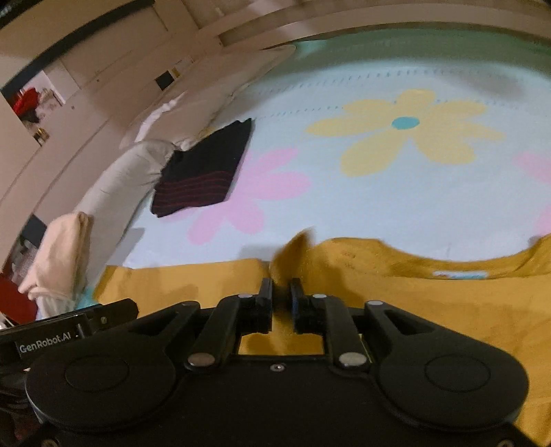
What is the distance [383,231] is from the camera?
262mm

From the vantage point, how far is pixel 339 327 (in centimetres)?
7.3

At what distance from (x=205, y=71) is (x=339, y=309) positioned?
3.183ft

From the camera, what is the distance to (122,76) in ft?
2.19

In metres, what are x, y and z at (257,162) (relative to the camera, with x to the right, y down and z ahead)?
(-0.039, -0.114, 0.437)

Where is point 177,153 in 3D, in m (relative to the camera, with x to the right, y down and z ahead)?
(-0.242, -0.176, 0.559)

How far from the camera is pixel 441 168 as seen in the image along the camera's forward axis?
275 millimetres

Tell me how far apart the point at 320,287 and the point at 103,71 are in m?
0.95

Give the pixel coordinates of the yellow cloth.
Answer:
(293, 251)

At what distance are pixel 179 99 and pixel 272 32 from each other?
1.485 feet

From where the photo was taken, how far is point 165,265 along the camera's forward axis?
1.220 ft

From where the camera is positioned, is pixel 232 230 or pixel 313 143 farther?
pixel 313 143

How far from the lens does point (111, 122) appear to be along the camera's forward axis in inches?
26.35

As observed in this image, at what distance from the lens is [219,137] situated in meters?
0.54

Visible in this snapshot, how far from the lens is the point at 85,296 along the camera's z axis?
405 mm

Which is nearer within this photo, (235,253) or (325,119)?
(235,253)

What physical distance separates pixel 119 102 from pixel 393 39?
915 mm

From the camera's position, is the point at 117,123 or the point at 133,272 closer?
the point at 133,272
